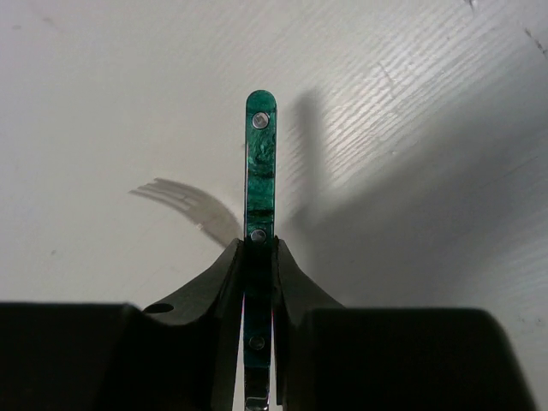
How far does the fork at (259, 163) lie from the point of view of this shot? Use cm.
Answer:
The fork at (259, 163) sits about 11.9 centimeters away.
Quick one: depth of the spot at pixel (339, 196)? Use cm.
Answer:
Maybe 16.4 centimeters.
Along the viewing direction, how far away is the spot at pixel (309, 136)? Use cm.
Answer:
It's 16.2 centimeters away.
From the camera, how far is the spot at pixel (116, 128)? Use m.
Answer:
Roughly 0.210 meters from the viewpoint.
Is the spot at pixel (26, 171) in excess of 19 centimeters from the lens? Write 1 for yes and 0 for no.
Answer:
1
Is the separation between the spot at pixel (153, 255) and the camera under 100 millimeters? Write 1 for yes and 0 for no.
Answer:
0
